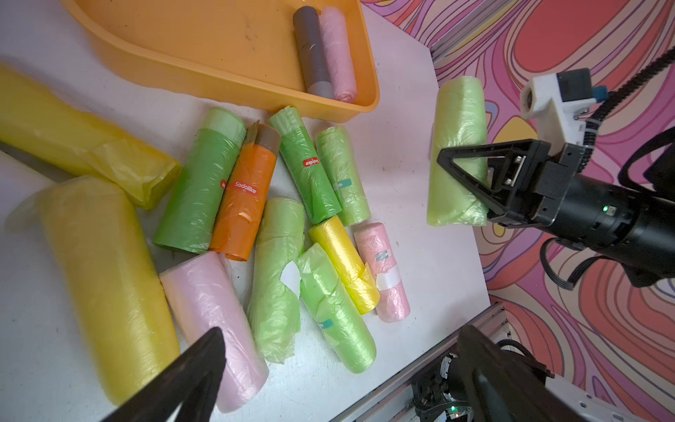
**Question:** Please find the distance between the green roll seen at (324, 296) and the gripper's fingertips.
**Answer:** 7.4 inches.

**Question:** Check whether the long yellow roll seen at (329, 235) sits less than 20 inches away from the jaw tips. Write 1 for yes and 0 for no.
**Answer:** 1

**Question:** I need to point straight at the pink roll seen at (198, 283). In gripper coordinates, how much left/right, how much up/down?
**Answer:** Left: 4.8 inches; down: 2.3 inches.

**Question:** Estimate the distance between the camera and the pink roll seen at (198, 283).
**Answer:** 8.0 inches.

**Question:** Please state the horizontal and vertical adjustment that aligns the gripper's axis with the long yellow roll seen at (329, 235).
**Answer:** Left: 0.5 inches; down: 3.1 inches.

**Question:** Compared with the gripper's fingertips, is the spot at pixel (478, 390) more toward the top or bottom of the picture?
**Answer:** Bottom.

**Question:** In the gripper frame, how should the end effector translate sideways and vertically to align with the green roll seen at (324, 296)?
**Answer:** Left: 0.6 inches; down: 4.9 inches.

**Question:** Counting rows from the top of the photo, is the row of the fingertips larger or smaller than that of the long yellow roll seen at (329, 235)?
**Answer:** Larger.

